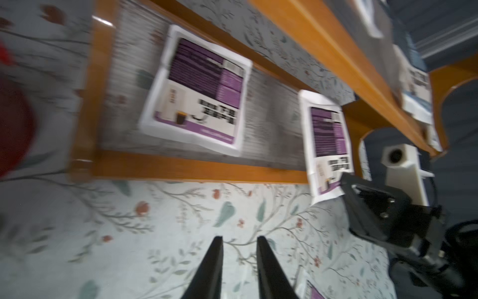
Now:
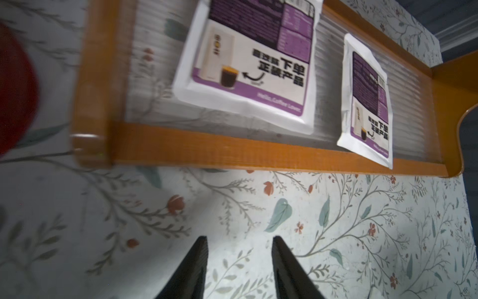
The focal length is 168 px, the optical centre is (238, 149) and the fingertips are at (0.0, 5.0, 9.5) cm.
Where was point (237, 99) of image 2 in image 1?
[186, 132]
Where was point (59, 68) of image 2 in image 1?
[50, 109]
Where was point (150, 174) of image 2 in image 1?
[122, 186]
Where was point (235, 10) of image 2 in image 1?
[187, 72]
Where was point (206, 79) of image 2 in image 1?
[165, 119]
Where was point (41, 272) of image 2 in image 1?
[33, 262]
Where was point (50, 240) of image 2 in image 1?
[40, 238]
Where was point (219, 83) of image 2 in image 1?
[174, 122]
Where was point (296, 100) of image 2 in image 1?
[229, 134]
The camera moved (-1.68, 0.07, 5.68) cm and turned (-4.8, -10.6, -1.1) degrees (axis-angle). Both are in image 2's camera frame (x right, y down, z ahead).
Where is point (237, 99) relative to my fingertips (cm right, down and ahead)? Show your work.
Same point in image 1: (186, 132)
Lens distortion: small
Without the rotation = (186, 132) rotated by (4.8, 10.6, 1.1) degrees = (219, 118)
Parallax in y = 118 - 99 = 19 px
Pixels from centre = 118 - 149 = -31 px
Depth = (focal length · move down - pixels from centre · move ahead) / parallax = (168 · 0.07 - (-31) · 5.68) / 19 = (11.76 - (-176.08)) / 19 = 187.84 / 19 = 9.9 cm
Right of the camera = (x - centre x) · depth / focal length = (237 - 238) · 9.9 / 168 = -0.1 cm
Down from the camera = (y - centre y) · depth / focal length = (99 - 149) · 9.9 / 168 = -2.9 cm
From the fingertips = (right, down, depth) - fingertips = (-0.1, -2.9, 9.9) - (0.0, 5.0, 9.5) = (-0.1, -7.9, 0.4) cm
Would the fingertips close on that exact spot? no
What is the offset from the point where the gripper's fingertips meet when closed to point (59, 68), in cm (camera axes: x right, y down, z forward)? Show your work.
Same point in image 1: (50, 109)
Lens distortion: small
Without the rotation = (50, 109) rotated by (4.8, 10.6, 1.1) degrees = (106, 99)
Parallax in x = 106 - 59 = 47 px
Pixels from centre = 106 - 238 = -132 px
Depth = (focal length · move right - pixels from centre · move ahead) / parallax = (168 · (-1.68) - (-132) · 5.68) / 47 = (-282.24 - (-749.76)) / 47 = 467.52 / 47 = 9.9 cm
Right of the camera ≈ -10.6 cm
Down from the camera ≈ -4.5 cm
From the fingertips = (right, down, depth) - fingertips = (-10.6, -4.5, 9.9) - (0.0, 5.0, 9.5) = (-10.6, -9.5, 0.4) cm
Would the fingertips close on that exact spot? no
